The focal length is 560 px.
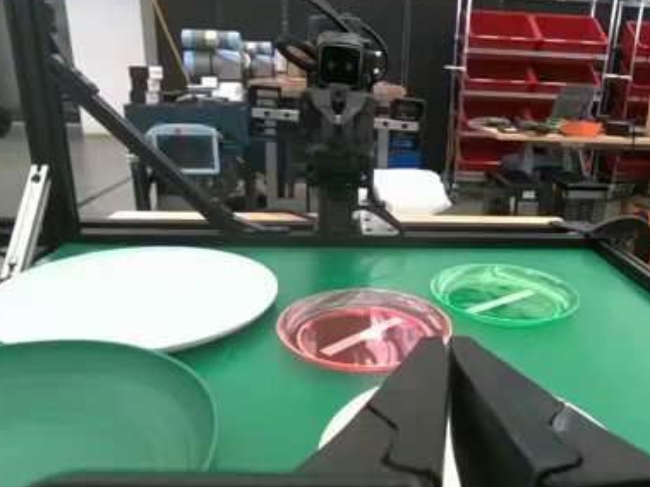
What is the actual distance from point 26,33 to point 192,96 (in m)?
2.269

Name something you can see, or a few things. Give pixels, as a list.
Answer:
- cream-white plate (343, 419)

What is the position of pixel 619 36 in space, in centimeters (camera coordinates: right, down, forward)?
(253.3, -177.8, 454.6)

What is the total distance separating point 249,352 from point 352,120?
0.811 feet

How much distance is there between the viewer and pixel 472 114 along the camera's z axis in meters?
4.668

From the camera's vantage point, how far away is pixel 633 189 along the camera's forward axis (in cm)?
327.6

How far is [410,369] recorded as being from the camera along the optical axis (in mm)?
87

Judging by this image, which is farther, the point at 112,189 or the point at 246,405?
the point at 112,189

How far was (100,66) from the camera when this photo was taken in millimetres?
4668

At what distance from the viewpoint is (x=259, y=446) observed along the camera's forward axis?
0.358m

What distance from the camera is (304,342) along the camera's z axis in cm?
49.3

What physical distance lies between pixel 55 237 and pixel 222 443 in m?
0.499

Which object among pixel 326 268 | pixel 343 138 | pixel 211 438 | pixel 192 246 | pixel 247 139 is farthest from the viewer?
pixel 247 139

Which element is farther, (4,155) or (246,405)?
(4,155)

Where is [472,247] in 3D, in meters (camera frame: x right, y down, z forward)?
(0.206, 0.006, 0.755)

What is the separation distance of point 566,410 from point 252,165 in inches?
120.59

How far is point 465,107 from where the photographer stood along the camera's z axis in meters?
4.646

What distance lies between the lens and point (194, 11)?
14.256ft
